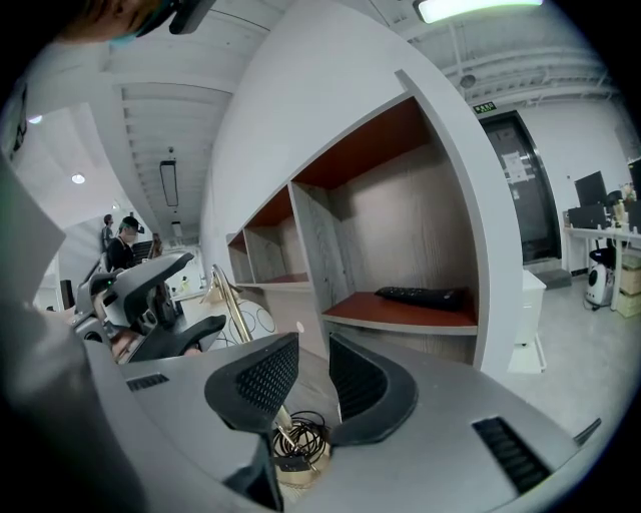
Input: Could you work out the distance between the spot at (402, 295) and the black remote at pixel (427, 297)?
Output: 4.6 centimetres
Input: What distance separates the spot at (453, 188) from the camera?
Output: 20.4 centimetres
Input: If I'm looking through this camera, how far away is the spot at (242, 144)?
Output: 79.6 centimetres
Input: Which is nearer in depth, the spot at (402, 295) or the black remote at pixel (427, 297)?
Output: the black remote at pixel (427, 297)
